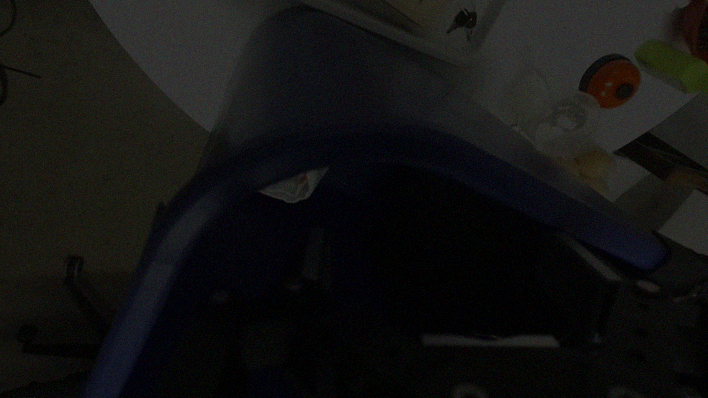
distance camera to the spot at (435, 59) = 17.8 inches.
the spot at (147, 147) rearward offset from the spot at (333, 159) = 48.0 inches.
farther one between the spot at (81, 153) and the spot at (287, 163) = The spot at (81, 153).
